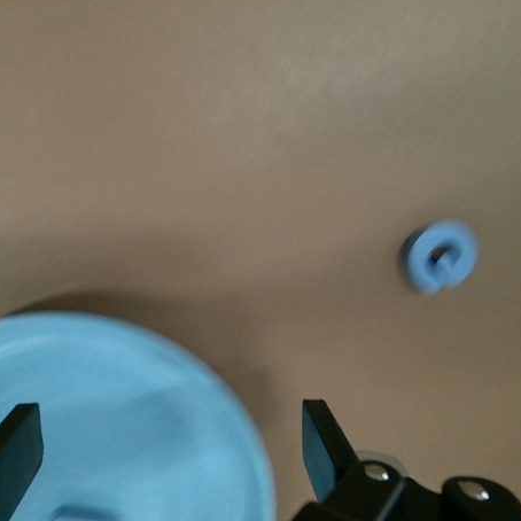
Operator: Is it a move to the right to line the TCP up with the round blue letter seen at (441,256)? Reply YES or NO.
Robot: YES
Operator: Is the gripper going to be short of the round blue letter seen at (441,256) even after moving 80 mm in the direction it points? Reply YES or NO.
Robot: NO
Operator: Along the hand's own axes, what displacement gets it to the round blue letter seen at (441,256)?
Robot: 129 mm to the right; 49 mm up; 57 mm forward
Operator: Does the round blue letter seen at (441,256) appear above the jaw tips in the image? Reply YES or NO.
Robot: YES
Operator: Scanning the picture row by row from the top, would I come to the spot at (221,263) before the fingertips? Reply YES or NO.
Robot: YES
